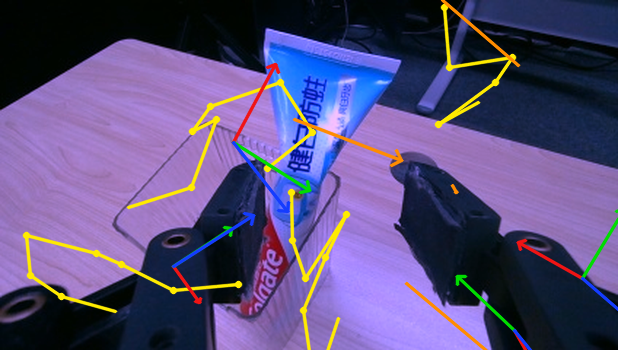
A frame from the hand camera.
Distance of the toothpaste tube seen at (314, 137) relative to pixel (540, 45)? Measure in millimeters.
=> Best guess: 1978mm.
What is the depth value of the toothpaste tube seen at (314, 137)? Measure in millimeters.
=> 141mm, roughly.
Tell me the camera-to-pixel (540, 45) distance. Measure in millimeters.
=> It's about 1598mm away.
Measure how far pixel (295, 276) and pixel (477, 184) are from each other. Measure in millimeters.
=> My estimate is 229mm.
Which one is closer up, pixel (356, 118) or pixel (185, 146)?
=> The nearer one is pixel (356, 118).
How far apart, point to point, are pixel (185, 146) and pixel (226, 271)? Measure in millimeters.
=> They're about 157mm apart.
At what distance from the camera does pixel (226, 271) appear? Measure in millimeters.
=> Estimated at 76mm.
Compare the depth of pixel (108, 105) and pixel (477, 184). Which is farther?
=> That would be pixel (108, 105).
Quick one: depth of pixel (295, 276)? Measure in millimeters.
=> Depth: 174mm.
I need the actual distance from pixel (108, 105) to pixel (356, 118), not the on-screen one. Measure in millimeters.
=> Straight line: 423mm.
